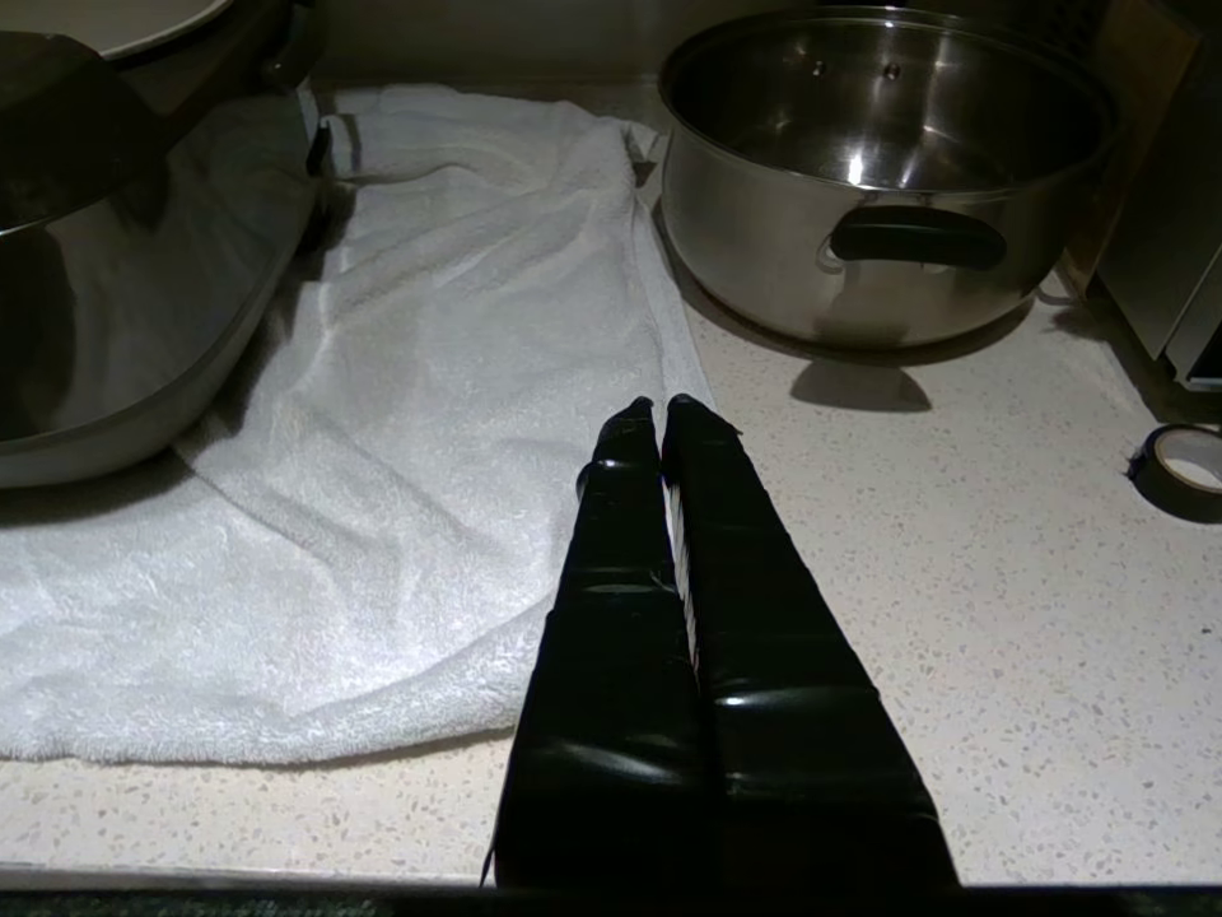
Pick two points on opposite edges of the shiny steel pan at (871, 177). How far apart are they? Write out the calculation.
True span ≈ 21.1 cm
Edge pixels: (662, 177), (1080, 177)
Span in pixels = 1080 - 662 = 418 px
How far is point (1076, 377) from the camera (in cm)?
45.2
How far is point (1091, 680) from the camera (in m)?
0.33
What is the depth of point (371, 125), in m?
0.61
